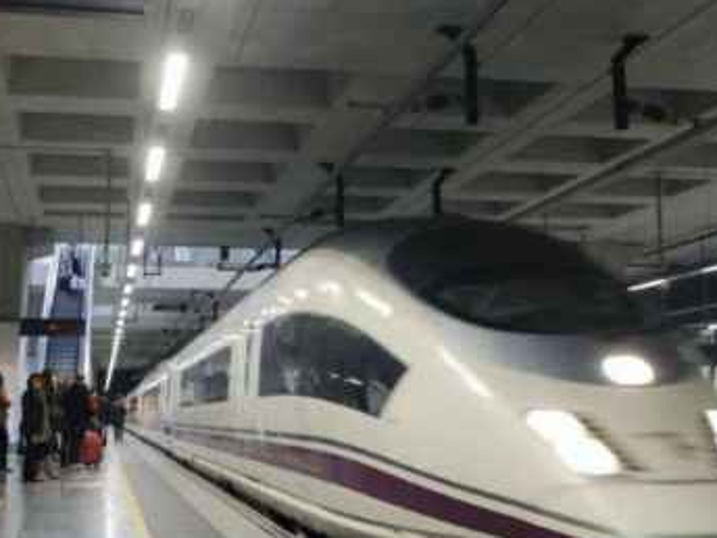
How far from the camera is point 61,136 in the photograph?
1455 centimetres

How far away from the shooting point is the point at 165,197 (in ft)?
59.6

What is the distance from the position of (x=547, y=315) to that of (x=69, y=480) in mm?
9213

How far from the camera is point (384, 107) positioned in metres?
13.3

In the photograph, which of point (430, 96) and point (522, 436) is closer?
point (522, 436)

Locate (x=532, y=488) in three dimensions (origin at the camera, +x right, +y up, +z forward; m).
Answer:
(0.72, -0.91, 4.23)

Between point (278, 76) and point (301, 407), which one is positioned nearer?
point (301, 407)

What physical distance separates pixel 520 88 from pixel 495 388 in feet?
30.7

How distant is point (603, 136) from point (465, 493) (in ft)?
38.7

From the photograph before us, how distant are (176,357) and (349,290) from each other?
51.4 ft

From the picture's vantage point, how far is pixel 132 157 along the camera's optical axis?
15932 millimetres

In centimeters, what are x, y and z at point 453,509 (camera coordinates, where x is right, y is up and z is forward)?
(43, -110, 462)

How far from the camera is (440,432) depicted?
4782 mm

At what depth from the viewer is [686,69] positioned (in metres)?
12.4

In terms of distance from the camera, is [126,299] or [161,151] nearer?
[161,151]

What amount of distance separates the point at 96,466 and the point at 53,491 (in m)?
5.57

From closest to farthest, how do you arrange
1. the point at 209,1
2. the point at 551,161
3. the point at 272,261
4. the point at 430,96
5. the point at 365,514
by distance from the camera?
the point at 365,514, the point at 209,1, the point at 430,96, the point at 551,161, the point at 272,261

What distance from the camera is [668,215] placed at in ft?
68.9

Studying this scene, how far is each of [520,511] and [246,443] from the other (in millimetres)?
5357

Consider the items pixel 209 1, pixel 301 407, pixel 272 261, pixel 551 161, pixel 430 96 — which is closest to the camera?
pixel 301 407

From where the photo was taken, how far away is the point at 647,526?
13.0 feet

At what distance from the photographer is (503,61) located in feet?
38.6

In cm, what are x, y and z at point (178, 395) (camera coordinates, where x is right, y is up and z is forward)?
(-342, -240, 1870)
